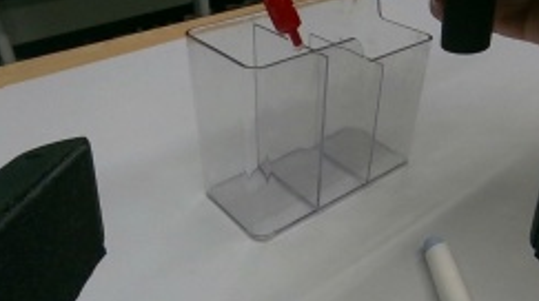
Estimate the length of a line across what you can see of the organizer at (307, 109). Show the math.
True size ~ 13.3 cm
Edge pixels: (200, 140), (421, 88)
Size in pixels = sqrt((421 - 200)**2 + (140 - 88)**2) = 227 px
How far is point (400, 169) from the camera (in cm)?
32.3
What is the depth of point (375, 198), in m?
0.30
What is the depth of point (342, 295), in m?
0.24
